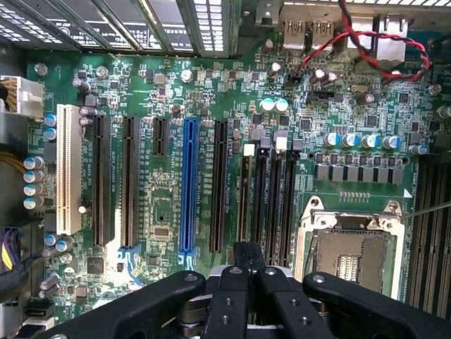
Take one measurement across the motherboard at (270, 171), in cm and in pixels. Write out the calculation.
Actual span ~ 26.5 cm
Edge pixels: (44, 186), (417, 162)
Apparent span = sqrt((417 - 44)**2 + (186 - 162)**2) = 374 px
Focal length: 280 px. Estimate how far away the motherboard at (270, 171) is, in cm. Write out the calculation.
Distance = focal length * actual span / apparent span = 280 * 26.5 / 374 = 19.8 cm
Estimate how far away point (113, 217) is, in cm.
19.8
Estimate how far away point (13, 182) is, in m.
0.19
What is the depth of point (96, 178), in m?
0.19
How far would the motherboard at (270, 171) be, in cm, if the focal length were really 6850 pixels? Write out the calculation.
Distance = focal length * actual span / apparent span = 6850 * 26.5 / 374 = 485.4 cm
